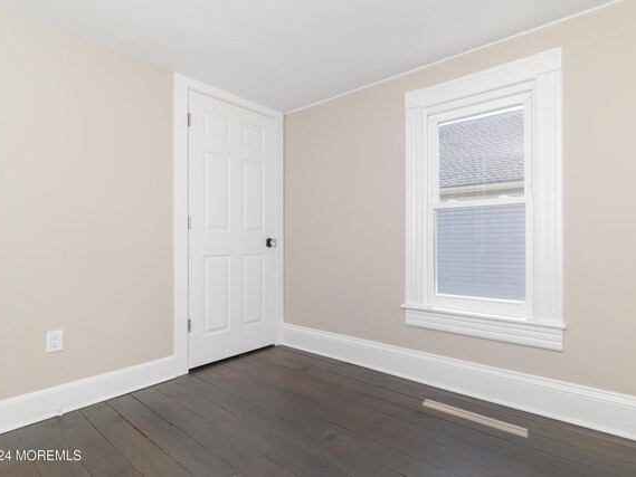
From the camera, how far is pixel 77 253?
2.28 metres

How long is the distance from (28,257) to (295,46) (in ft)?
6.91

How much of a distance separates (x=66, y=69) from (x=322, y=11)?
1635 millimetres

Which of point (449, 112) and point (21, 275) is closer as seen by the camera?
point (21, 275)

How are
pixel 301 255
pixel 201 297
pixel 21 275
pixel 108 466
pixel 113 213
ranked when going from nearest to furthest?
pixel 108 466
pixel 21 275
pixel 113 213
pixel 201 297
pixel 301 255

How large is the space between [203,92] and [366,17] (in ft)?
4.95

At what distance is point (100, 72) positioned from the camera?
2.38 meters

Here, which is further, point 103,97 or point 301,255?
point 301,255

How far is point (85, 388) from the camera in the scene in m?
2.27

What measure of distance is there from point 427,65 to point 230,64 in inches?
57.8

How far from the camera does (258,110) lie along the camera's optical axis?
11.1 ft

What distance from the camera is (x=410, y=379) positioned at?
2633 millimetres

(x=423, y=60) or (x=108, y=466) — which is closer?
(x=108, y=466)

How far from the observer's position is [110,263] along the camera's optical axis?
7.94 ft

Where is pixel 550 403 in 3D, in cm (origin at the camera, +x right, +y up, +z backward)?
(139, -99, -205)

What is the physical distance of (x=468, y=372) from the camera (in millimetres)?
2370

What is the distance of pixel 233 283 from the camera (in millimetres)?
3178

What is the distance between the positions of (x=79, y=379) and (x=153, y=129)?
1775 millimetres

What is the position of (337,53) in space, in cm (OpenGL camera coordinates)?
(14, 130, -245)

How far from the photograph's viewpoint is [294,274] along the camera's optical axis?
11.6ft

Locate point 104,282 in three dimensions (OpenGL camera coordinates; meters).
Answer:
(-1.43, -0.29, -2.39)

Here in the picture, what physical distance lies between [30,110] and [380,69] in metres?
2.31

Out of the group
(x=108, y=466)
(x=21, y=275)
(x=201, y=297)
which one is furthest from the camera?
(x=201, y=297)
